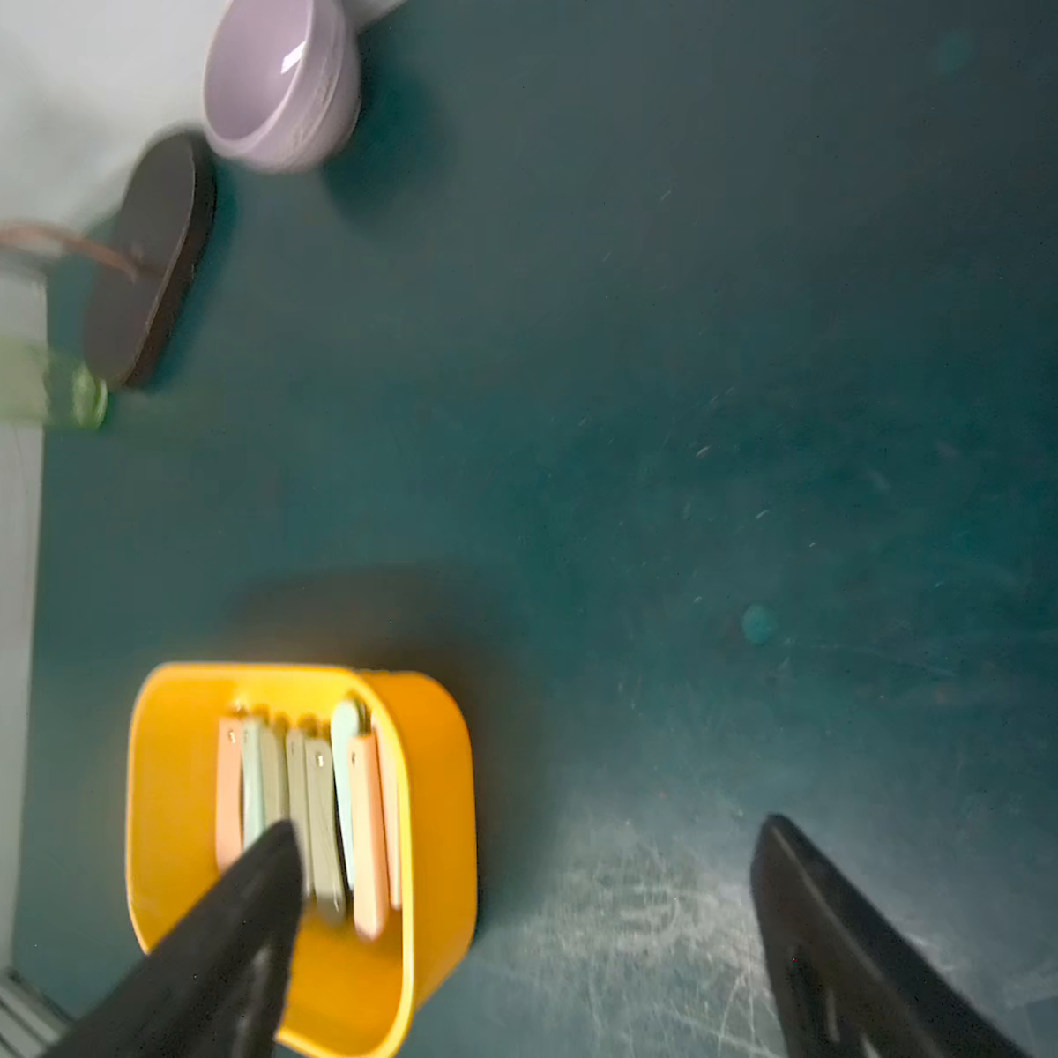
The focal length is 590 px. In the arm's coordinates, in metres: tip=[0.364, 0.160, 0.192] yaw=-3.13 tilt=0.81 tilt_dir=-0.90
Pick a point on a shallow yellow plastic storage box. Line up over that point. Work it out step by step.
Shallow yellow plastic storage box: pixel (362, 986)
Going straight down, the gripper lands at: (746, 715)
Gap right in the picture: about -0.188 m
Gap up in the picture: about -0.138 m
Picture right, in the arm's axes = (cos(yaw), sin(yaw)) = (cos(-3.13), sin(-3.13)) = (-1.000, -0.012)
Picture up, in the arm's axes = (-sin(yaw), cos(yaw)) = (0.012, -1.000)
Move = gap right * picture right + gap up * picture up = -0.188 * (-1.000, -0.012) + (-0.138) * (0.012, -1.000) = (0.186, 0.140) m
New position = tip + move = (0.364, 0.160) + (0.186, 0.140) = (0.550, 0.300) m
Length of the move = sqrt(0.186^2 + 0.140^2) = 0.233 m
Lined up before the move (within 0.02 m)? 0.233 >= 0.02, so no
